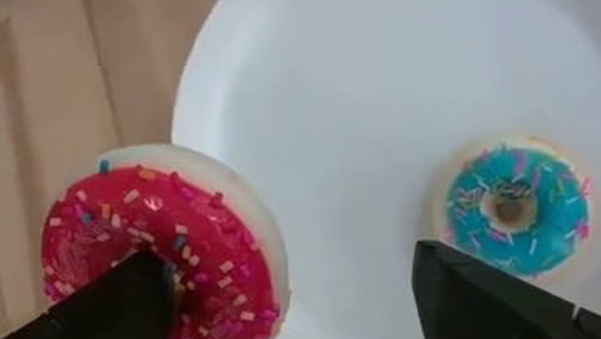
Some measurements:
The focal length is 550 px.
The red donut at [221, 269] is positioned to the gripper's left.
